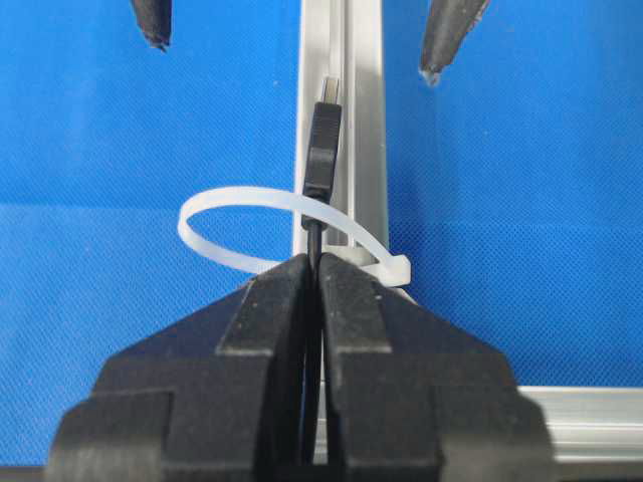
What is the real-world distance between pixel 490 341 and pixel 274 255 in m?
0.077

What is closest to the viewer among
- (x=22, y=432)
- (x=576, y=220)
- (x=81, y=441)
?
(x=81, y=441)

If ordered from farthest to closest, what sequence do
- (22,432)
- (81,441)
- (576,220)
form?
(576,220)
(22,432)
(81,441)

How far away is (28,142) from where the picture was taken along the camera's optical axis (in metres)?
0.245

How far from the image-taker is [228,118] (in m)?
0.248

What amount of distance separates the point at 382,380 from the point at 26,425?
16.2 cm

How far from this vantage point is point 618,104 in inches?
9.90

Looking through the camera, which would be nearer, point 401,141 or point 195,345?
point 195,345

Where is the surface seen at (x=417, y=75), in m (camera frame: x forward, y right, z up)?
(0.257, 0.039, 0.069)

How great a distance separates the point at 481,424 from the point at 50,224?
197mm

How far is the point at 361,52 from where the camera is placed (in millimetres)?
229

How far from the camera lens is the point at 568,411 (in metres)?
0.179

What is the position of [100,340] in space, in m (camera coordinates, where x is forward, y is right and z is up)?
(0.213, -0.071, -0.030)

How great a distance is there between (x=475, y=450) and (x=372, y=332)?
3.0 cm

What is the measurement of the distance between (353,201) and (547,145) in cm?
8.6

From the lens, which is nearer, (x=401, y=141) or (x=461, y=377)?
(x=461, y=377)

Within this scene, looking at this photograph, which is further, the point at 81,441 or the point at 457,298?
the point at 457,298

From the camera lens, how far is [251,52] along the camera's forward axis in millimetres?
261

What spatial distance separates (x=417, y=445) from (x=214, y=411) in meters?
0.022

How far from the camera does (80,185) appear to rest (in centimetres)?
23.7

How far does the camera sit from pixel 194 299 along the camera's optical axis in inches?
8.63

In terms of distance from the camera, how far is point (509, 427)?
69mm

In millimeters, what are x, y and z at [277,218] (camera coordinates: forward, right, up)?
(231, -14, 11)
